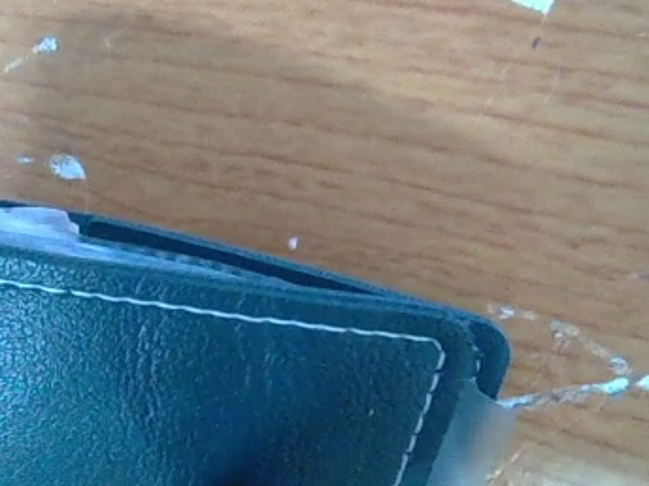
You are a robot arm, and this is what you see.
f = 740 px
The range from the camera to the surface at (x=297, y=170) is 10.3cm.
The real-world distance between the surface at (x=495, y=21) and the surface at (x=474, y=302) is approximately 3.5cm.
From the look of it, the surface at (x=206, y=358) is 8.3cm from the camera.
distance from the surface at (x=157, y=437) to the surface at (x=297, y=170) is roughly 4.1cm
In terms of distance to the camera, between the surface at (x=99, y=25) and the surface at (x=157, y=437) the larger belongs to the surface at (x=99, y=25).
